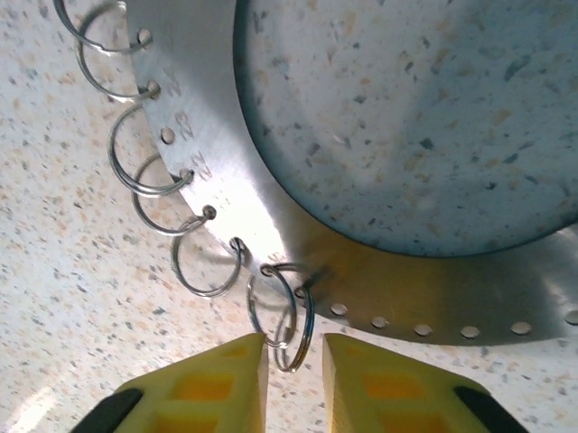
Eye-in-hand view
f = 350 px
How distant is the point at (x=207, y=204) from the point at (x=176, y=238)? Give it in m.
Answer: 0.017 metres.
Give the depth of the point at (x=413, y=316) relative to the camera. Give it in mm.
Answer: 94 millimetres.
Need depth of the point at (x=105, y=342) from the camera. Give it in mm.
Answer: 141 millimetres.
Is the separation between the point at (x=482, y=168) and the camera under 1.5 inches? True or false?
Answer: False.
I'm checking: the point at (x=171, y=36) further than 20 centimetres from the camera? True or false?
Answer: False.
